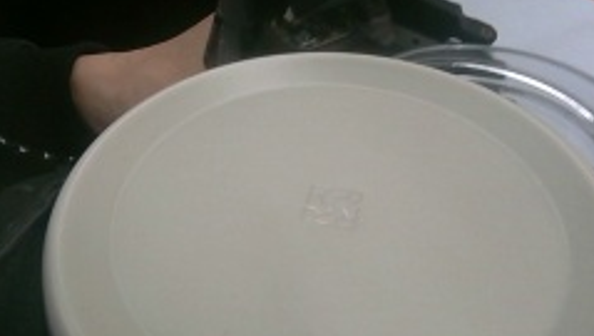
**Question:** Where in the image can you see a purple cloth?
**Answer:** I can't see the purple cloth here.

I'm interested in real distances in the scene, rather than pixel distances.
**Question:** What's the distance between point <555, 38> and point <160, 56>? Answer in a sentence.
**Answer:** It's about 37.4 cm.

